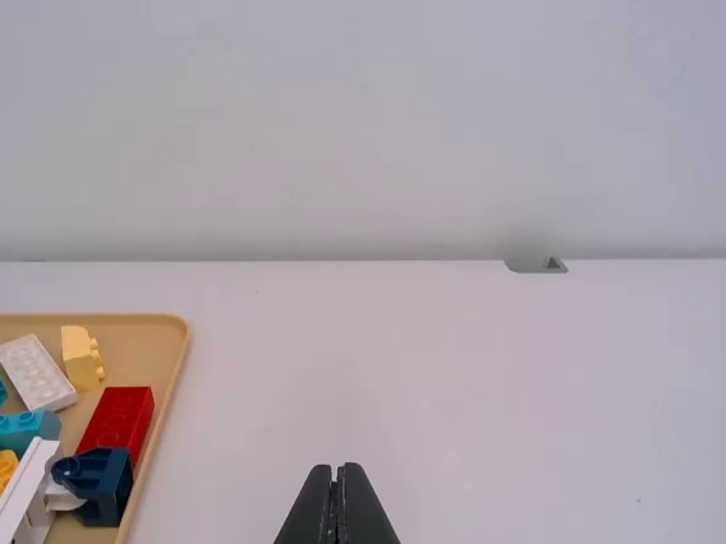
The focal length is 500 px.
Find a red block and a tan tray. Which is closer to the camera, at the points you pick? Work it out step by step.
Red block: at (119, 424), depth ≈ 32.5 cm
Tan tray: at (142, 345), depth ≈ 42.5 cm
Comparison: 32.5 < 42.5
Closer: red block
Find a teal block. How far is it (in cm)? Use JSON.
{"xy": [10, 430], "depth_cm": 30.7}
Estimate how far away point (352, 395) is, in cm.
38.0
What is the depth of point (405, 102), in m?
0.503
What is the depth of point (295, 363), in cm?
41.0
